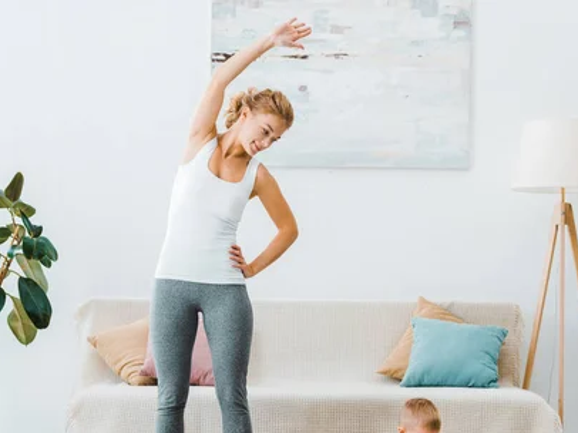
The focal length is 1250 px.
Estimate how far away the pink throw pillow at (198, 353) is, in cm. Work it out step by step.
Edges: (140, 371), (213, 371)
Real span ≈ 27.9 cm
Span in pixels = 213 − 140 = 73 px
Depth = focal length × real span / span in pixels = 1250 × 27.9 / 73 = 477.7 cm
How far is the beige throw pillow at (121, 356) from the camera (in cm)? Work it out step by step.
Edges: (87, 341), (148, 341)
Real span ≈ 24.0 cm
Span in pixels = 148 − 87 = 61 px
Depth = focal length × real span / span in pixels = 1250 × 24.0 / 61 = 491.8 cm
